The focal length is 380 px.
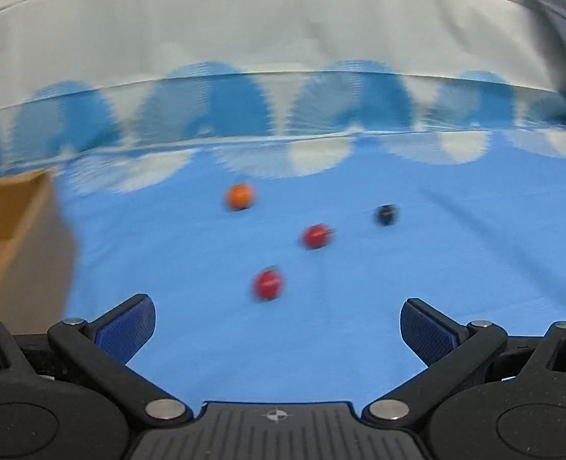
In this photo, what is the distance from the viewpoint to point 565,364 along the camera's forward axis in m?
0.072

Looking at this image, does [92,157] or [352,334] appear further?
[92,157]

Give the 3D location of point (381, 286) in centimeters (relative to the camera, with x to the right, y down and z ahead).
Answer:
(11.5, 6.6, 43.2)

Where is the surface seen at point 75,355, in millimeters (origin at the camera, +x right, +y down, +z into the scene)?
(-46, 28, 72)

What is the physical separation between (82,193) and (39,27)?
0.364 metres

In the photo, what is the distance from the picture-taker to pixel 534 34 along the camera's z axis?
678 millimetres

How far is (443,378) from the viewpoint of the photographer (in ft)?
0.223

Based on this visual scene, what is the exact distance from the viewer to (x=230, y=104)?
698mm

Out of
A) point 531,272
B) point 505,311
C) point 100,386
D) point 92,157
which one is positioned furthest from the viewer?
point 92,157

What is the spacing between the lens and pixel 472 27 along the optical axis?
0.671 m

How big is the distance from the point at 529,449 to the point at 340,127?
747mm

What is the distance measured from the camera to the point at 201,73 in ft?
2.174

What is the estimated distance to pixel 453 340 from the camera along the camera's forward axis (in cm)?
9.3

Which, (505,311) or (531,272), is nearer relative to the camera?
(505,311)

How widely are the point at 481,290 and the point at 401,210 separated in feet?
0.604

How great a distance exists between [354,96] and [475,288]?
1.520ft

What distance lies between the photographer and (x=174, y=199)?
591 millimetres

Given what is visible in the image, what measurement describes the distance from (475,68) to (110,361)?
2.882 feet

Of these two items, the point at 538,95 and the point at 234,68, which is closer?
the point at 234,68

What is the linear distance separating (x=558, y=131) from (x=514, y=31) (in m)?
0.270

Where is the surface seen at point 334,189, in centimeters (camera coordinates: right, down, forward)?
(8.1, -6.4, 60.0)

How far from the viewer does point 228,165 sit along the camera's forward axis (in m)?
0.661

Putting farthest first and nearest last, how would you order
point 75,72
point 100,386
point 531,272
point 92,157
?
point 92,157 > point 75,72 > point 531,272 > point 100,386
